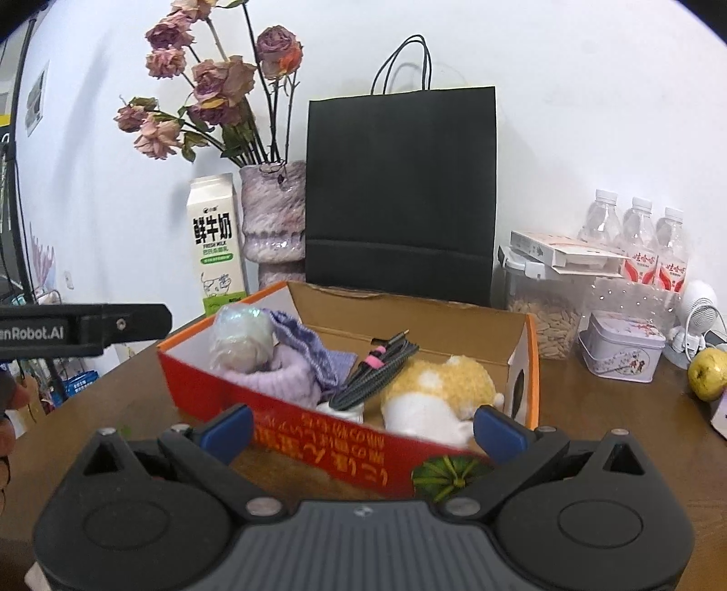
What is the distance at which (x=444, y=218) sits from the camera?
14.49 inches

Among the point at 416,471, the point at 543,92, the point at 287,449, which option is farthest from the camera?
the point at 543,92

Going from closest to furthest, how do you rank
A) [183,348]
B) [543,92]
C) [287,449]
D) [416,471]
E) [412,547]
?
[412,547] → [416,471] → [287,449] → [183,348] → [543,92]

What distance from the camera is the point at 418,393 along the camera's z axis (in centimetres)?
25.2

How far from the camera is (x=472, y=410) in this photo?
0.843ft

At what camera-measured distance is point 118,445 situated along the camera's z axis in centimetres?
6.6

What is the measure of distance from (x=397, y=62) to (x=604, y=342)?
0.49 meters

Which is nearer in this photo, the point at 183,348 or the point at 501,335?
the point at 183,348

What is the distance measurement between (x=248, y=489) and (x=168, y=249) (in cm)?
83.8

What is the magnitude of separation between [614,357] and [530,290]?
5.41 inches

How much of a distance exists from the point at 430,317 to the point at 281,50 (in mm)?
367

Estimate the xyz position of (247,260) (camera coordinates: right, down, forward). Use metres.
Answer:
(-0.194, -0.111, 0.526)

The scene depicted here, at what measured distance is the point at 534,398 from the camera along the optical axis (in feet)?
0.68

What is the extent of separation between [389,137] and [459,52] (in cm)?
20.8

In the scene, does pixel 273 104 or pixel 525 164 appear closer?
pixel 273 104

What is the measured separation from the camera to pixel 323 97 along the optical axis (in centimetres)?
45.8

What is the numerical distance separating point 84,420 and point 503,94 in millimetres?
684

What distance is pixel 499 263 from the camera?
0.43m

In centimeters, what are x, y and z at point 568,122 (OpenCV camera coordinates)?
(28.7, -28.9, 34.7)

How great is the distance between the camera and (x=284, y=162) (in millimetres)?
411

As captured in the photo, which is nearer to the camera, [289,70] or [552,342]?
[289,70]

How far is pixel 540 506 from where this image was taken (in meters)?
0.05

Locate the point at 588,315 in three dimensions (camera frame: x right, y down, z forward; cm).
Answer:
(29.7, -1.6, 37.8)
